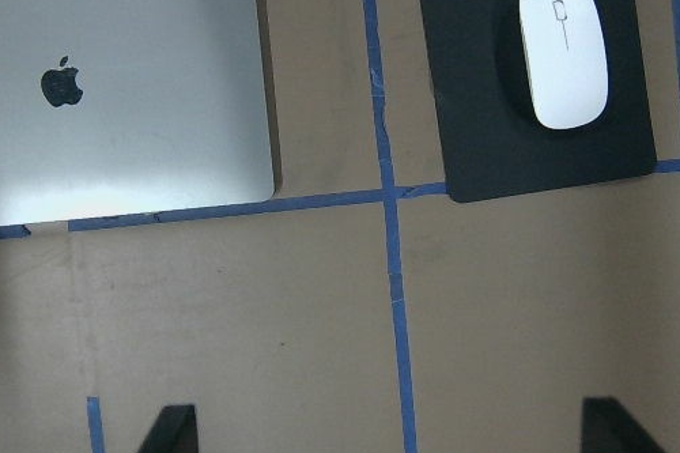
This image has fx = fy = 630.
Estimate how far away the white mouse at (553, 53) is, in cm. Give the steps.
Physical size ≈ 5.9 cm
Edges: (525, 58), (604, 46)
Size in pixels = √((604 − 525)² + (58 − 46)²) = 80 px
Distance = focal length × physical size ÷ size in pixels = 630 × 5.9 ÷ 80 = 46.5 cm
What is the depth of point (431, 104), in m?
0.480
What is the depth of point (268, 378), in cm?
49.2
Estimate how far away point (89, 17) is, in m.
0.467
